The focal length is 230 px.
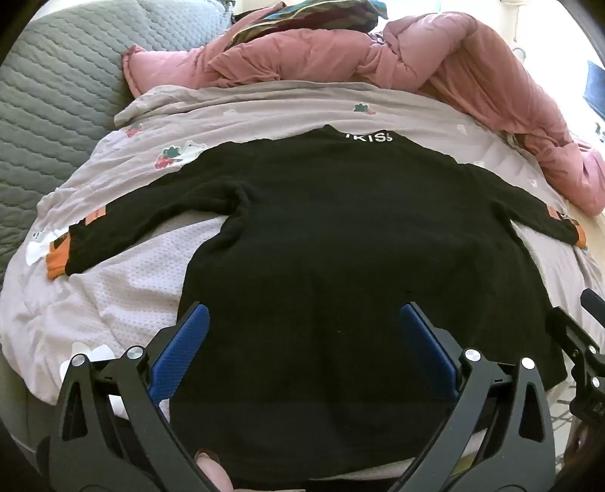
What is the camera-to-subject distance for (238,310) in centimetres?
16.1

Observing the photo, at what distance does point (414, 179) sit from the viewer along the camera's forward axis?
0.31 meters

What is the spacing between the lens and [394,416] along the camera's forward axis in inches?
4.74

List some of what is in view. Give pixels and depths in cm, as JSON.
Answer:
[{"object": "bed sheet", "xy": [265, 110], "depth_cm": 47.4}]

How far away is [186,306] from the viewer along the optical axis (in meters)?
0.16

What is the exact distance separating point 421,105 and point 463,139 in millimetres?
162

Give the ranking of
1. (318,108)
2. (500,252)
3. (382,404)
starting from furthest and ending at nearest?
(318,108) → (500,252) → (382,404)

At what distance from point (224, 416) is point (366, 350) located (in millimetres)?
111

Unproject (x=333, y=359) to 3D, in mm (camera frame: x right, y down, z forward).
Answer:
(22, 82, 147)

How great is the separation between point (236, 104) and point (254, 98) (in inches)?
2.15

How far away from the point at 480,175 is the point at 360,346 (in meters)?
0.40

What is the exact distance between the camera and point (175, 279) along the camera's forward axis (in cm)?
18.5

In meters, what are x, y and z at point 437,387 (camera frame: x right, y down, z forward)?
(0.051, 0.055, 0.065)

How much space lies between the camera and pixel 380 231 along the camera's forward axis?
0.23m

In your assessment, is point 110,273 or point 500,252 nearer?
point 110,273

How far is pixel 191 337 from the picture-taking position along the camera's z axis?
91 mm

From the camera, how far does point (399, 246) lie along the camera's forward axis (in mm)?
211

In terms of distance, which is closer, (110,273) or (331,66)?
(110,273)
